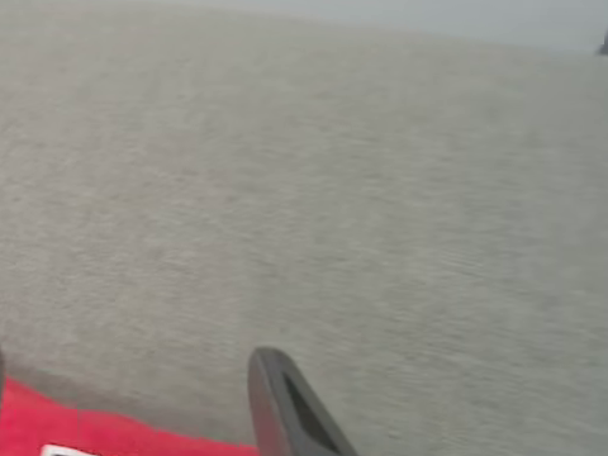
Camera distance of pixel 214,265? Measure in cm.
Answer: around 25 centimetres
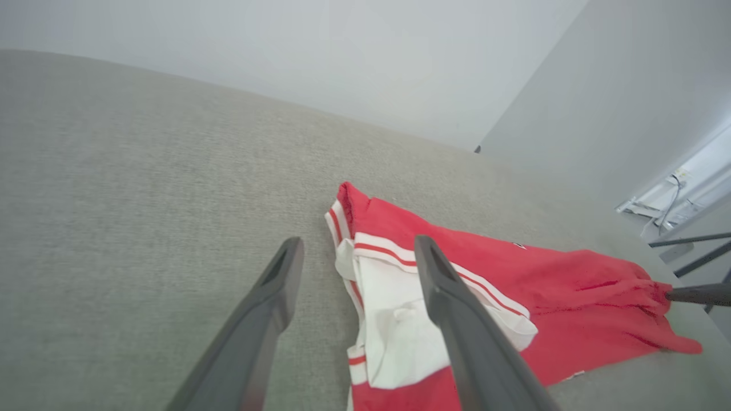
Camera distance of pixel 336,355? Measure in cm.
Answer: around 17 centimetres
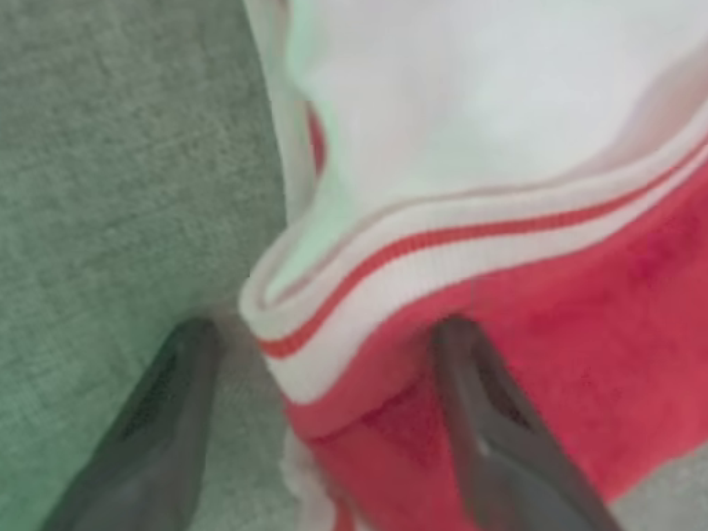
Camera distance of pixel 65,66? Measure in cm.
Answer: around 8 centimetres
